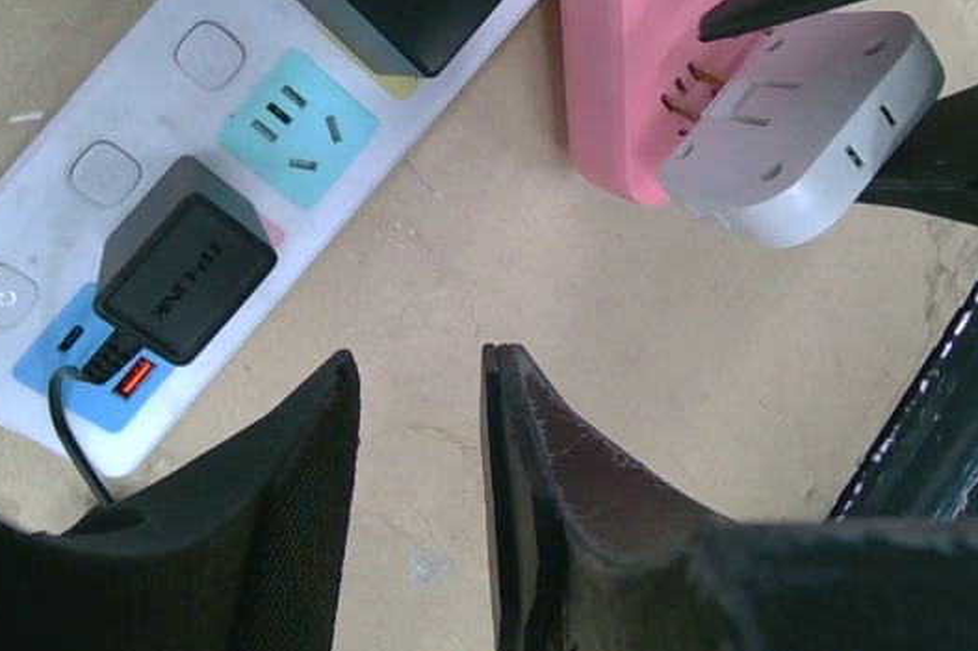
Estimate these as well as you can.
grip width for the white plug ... 6.6 centimetres.
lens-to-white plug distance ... 19.2 centimetres.
